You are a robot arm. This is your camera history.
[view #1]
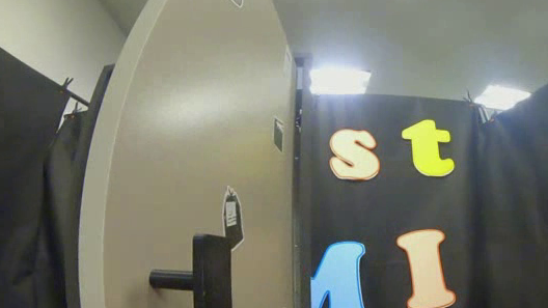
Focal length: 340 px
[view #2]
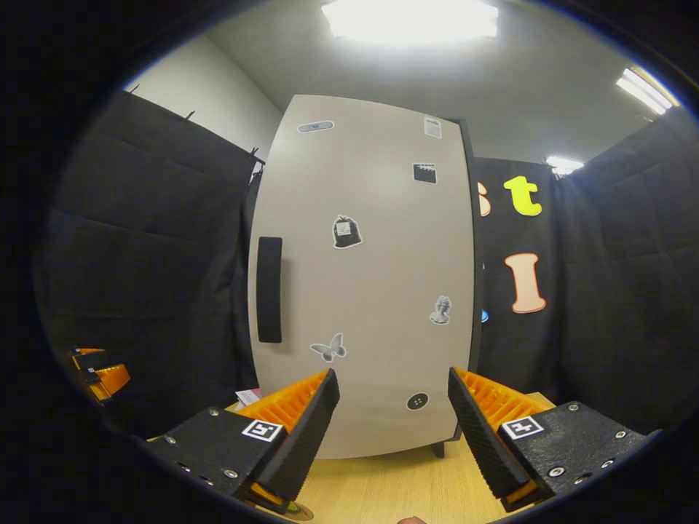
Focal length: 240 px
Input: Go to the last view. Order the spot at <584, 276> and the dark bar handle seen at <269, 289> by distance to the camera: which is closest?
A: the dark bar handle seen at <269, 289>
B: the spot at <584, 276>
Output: A
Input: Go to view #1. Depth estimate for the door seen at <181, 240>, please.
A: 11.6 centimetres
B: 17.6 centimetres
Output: B
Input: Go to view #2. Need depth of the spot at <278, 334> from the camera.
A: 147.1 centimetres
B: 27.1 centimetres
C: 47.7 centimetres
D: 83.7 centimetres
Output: B
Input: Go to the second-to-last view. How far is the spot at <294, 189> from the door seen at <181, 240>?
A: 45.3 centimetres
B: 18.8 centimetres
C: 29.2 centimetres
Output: C
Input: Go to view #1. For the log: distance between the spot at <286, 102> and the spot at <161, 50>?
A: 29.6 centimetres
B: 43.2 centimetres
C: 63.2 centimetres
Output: A
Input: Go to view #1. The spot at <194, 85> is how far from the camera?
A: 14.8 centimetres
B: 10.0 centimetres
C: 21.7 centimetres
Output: C
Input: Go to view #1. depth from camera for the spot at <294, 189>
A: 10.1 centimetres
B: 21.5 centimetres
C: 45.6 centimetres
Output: C
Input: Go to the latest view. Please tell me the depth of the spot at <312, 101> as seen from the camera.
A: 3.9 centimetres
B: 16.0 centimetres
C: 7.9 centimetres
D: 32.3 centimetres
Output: D
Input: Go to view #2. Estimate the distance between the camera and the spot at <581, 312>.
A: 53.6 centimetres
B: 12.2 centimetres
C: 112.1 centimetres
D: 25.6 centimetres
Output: A
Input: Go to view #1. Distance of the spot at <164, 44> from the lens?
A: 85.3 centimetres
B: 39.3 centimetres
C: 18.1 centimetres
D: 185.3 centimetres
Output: C
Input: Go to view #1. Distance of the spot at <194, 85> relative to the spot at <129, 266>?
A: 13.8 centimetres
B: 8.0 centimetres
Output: A
